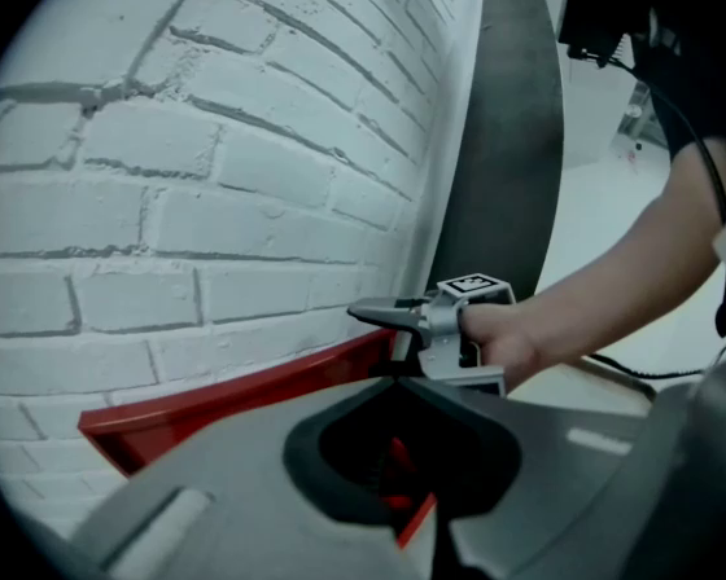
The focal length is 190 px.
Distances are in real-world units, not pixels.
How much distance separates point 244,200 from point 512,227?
1.276ft

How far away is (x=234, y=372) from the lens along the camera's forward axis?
0.634ft

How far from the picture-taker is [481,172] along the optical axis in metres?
0.30

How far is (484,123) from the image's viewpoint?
28.3cm

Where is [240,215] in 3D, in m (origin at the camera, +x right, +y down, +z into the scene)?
(-0.112, -0.066, 0.157)

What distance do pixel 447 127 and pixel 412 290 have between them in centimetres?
35.4

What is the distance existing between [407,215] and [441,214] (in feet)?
0.30

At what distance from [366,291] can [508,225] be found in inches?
10.91

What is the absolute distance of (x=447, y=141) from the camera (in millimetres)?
317

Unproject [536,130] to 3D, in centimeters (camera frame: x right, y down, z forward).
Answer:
(31.8, -30.3, 21.7)

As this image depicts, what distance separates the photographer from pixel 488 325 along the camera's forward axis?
0.15m

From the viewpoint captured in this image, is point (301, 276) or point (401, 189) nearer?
point (301, 276)

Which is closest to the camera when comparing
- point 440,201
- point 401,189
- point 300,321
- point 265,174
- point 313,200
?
point 265,174

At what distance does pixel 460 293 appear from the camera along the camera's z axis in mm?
180

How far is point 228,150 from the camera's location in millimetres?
130

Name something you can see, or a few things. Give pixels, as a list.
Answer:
- lid [222,399]

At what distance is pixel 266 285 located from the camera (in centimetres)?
19.6

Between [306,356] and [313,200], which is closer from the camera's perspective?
[313,200]
